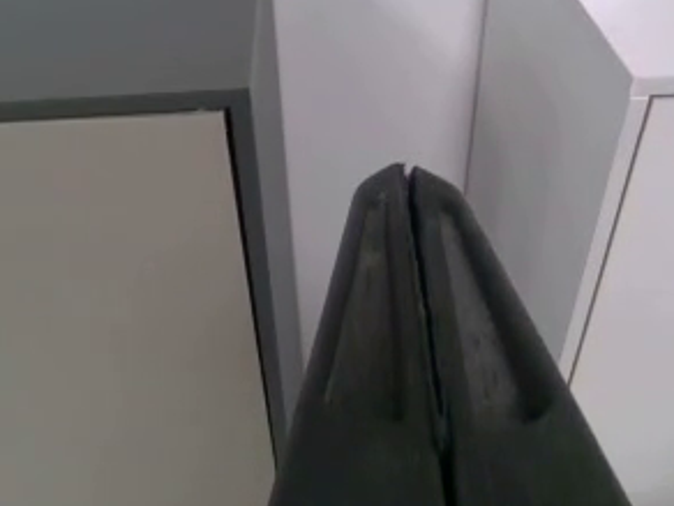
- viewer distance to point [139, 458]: 51.9 centimeters
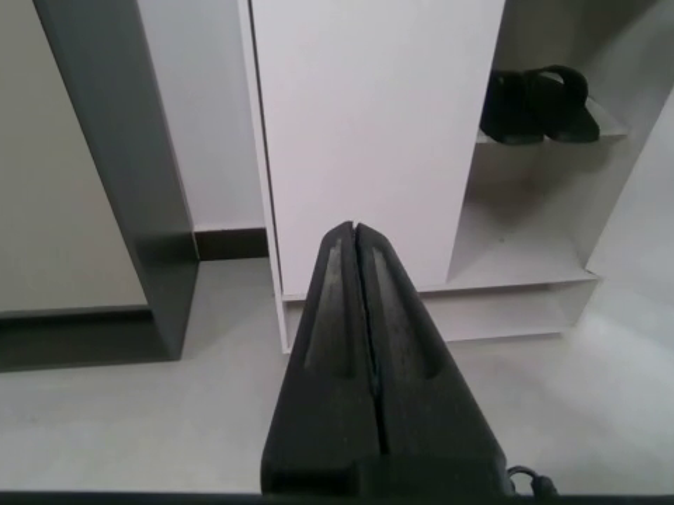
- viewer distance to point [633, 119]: 61.0 centimeters
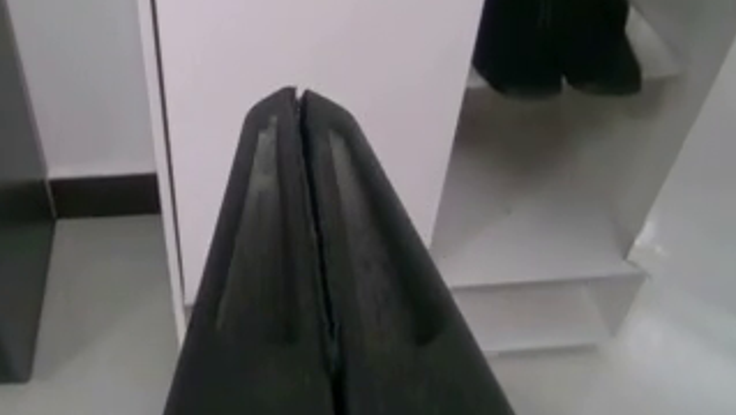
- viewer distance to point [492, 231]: 88.1 centimeters
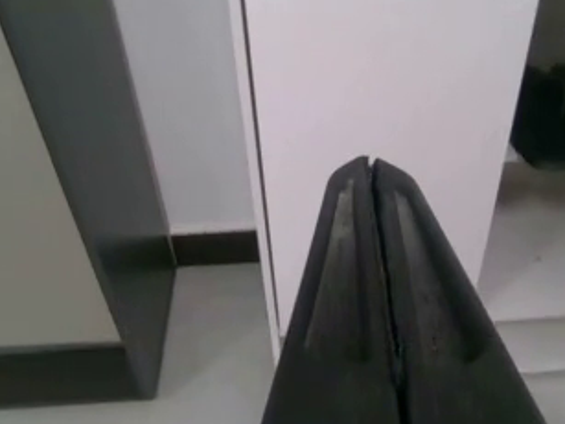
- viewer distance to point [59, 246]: 65.8 centimeters
